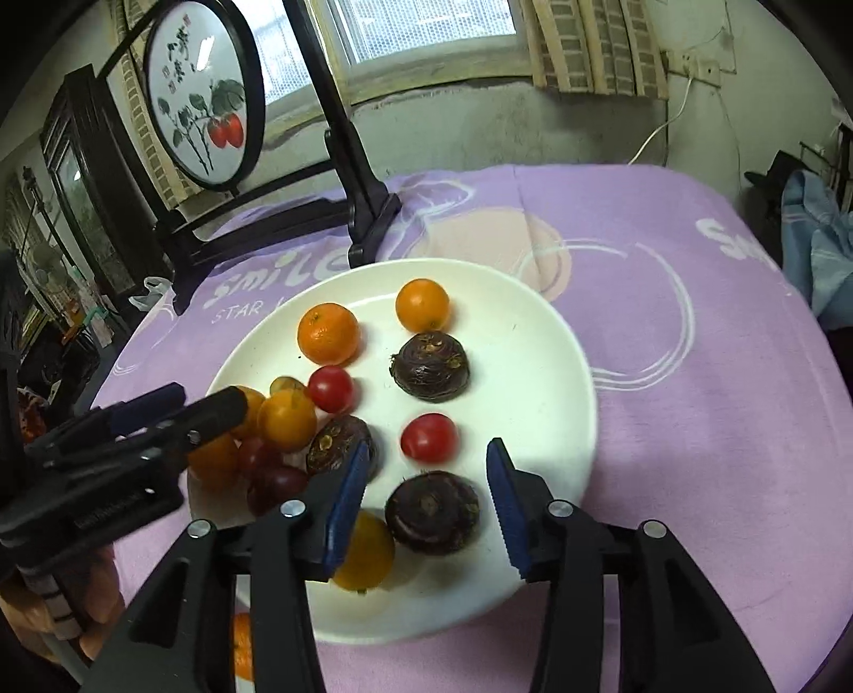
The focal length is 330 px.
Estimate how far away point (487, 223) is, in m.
0.295
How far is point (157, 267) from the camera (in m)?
1.096
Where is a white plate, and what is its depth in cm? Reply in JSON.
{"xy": [531, 393], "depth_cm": 18.1}
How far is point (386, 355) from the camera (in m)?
0.230
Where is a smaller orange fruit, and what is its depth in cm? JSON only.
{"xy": [421, 304], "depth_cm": 21.1}
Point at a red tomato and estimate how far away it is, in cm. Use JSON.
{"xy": [431, 438], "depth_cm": 15.8}
